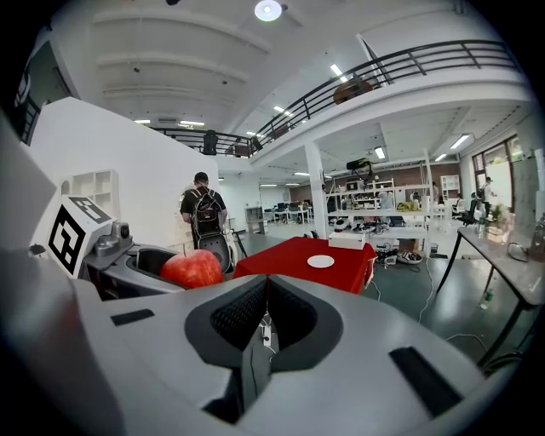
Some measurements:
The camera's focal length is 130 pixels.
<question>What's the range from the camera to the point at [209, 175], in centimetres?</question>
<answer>Around 215.0 centimetres.</answer>
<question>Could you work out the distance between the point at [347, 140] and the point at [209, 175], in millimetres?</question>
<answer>Around 3530 millimetres.</answer>
